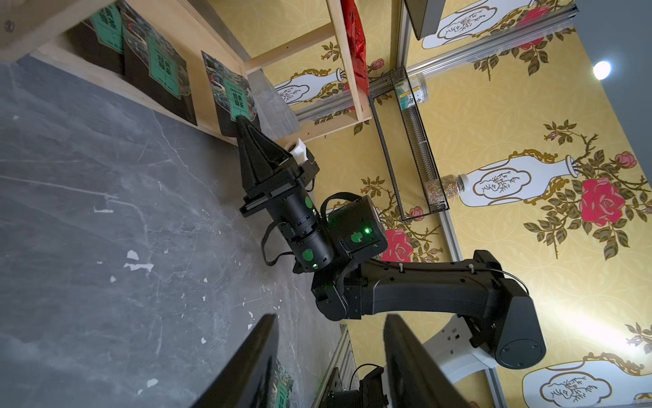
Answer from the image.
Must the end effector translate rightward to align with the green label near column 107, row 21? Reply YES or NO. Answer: NO
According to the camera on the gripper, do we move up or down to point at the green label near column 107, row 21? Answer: up
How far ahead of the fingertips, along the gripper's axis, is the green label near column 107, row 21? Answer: around 16.4 cm
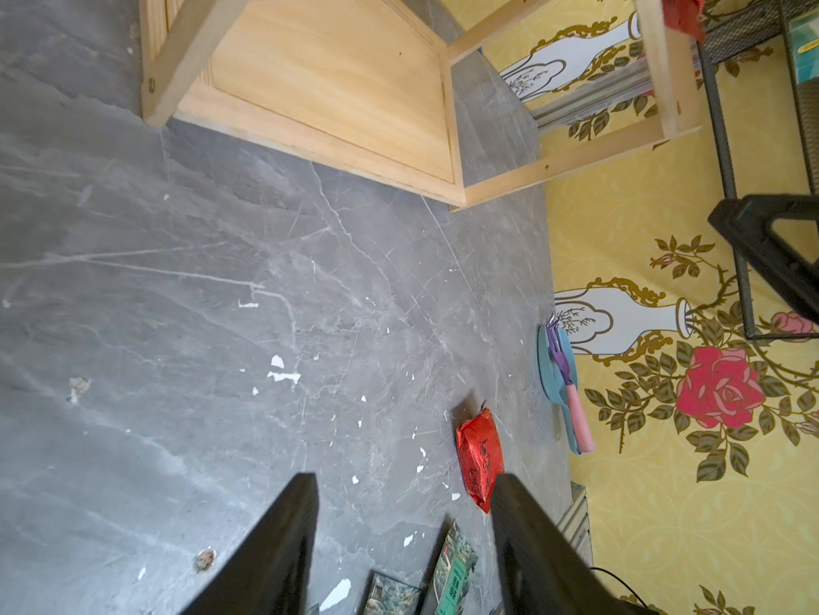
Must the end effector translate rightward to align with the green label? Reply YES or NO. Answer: YES
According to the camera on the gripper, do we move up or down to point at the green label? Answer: down
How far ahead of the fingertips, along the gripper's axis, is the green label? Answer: around 12.0 cm
